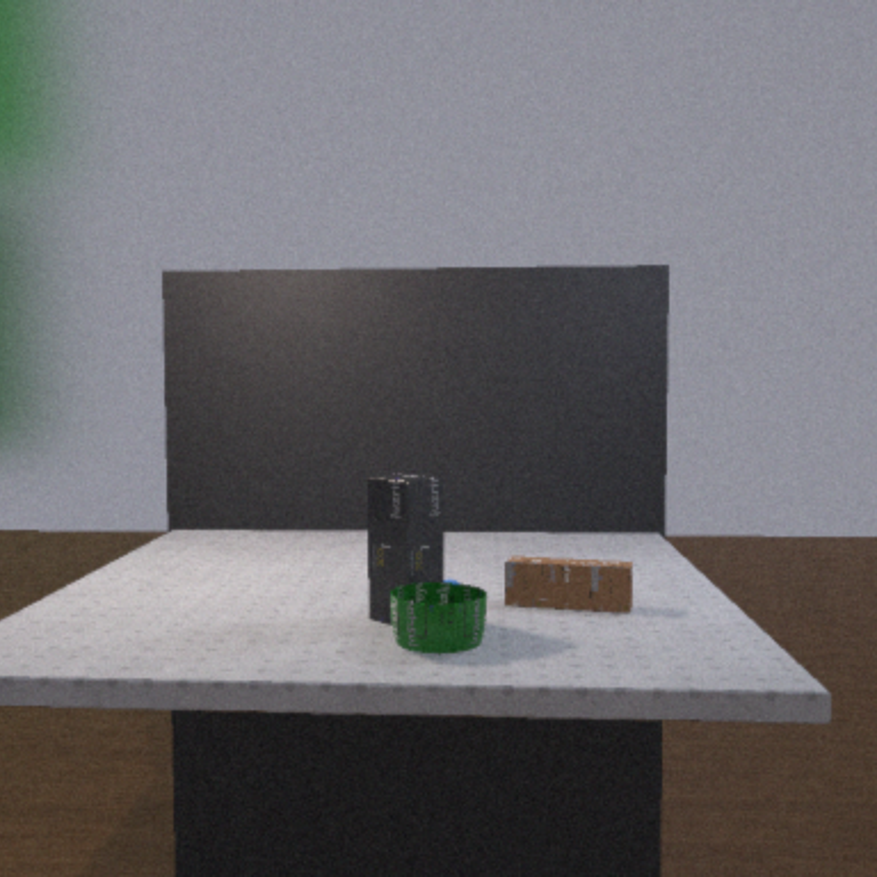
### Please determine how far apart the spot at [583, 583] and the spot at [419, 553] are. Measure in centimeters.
Approx. 21.8cm

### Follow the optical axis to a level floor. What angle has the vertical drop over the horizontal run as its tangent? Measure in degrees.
Approx. 4 deg

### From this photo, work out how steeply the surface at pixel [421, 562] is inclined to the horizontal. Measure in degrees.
Approx. 90 deg

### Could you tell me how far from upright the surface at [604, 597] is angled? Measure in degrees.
Approx. 0 deg

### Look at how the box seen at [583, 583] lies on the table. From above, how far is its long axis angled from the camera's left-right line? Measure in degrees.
Approx. 14 deg

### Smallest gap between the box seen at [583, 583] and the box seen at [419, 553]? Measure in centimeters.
Approx. 10.6cm

